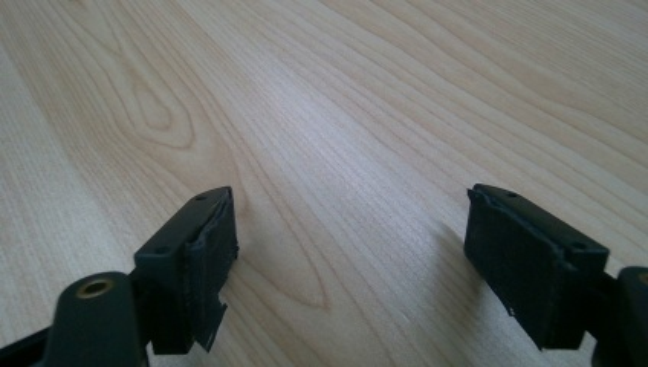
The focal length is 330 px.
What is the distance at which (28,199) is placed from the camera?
0.12m

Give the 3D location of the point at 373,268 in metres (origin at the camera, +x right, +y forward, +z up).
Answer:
(0.016, 0.109, -0.028)

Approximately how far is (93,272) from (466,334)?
11.8 cm

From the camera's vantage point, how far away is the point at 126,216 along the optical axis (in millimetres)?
115

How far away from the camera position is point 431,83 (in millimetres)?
150

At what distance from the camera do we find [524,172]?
0.421 feet

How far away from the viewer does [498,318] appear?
10.2cm

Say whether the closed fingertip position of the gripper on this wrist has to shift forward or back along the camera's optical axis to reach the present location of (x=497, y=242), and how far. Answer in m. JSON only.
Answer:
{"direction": "back", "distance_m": 0.033}

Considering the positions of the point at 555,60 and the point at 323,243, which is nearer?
the point at 323,243

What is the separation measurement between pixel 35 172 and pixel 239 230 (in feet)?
0.27

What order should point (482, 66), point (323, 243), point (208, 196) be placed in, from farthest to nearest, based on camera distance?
1. point (482, 66)
2. point (323, 243)
3. point (208, 196)

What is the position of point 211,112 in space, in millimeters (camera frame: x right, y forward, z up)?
(-46, 138, 29)

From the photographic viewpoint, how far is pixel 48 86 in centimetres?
14.3

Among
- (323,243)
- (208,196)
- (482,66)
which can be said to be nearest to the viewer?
(208,196)

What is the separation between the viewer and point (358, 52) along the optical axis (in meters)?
0.16

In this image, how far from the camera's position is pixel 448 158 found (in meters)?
0.13

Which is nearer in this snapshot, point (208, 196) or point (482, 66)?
point (208, 196)

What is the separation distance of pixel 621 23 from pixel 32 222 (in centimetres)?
27.5

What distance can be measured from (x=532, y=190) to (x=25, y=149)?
195 millimetres

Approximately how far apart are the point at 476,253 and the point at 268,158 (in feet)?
0.26

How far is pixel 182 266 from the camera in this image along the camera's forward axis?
2.54 inches

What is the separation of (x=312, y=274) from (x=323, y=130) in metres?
0.06

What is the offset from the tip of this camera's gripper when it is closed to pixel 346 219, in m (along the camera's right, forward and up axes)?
(-0.001, 0.005, -0.006)

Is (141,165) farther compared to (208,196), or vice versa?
(141,165)

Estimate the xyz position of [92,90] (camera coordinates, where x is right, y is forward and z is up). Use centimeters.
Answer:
(-10.0, 14.2, 4.0)

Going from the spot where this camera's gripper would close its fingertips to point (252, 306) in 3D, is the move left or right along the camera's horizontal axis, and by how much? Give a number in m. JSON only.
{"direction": "left", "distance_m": 0.031}

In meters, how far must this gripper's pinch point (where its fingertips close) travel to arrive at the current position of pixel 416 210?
0.03
